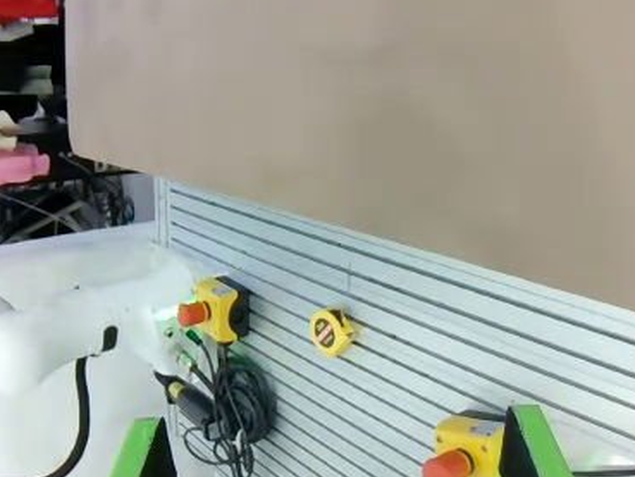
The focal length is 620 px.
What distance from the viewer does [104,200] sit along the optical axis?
3647mm

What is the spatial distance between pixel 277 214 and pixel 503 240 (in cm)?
47.2

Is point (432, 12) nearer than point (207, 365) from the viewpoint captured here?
Yes

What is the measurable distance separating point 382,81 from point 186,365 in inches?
27.90

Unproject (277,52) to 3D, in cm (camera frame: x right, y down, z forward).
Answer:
(-3.9, -18.3, 59.3)

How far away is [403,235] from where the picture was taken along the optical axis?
0.512 meters

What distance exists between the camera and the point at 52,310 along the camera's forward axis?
914 millimetres

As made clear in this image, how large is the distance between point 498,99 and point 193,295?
0.728 metres

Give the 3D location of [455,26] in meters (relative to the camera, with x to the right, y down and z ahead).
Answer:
(0.102, -0.157, 0.437)

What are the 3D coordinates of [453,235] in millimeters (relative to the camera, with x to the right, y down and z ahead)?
(105, -3, 473)

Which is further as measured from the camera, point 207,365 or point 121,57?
point 207,365

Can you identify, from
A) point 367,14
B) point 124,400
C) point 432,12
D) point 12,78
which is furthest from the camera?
point 124,400

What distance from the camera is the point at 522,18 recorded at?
15.47 inches

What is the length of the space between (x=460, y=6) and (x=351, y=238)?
379 mm

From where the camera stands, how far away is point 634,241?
36.1 cm

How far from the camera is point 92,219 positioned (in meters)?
3.700

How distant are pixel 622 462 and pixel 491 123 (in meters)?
0.349

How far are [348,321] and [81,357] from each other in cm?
46.2

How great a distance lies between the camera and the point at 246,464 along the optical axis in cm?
100.6

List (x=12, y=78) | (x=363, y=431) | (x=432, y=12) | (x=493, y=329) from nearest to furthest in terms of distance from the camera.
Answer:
(x=432, y=12) → (x=493, y=329) → (x=363, y=431) → (x=12, y=78)

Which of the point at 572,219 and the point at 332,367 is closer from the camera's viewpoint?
the point at 572,219

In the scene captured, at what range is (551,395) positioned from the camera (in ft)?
1.886

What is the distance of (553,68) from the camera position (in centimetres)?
38.3
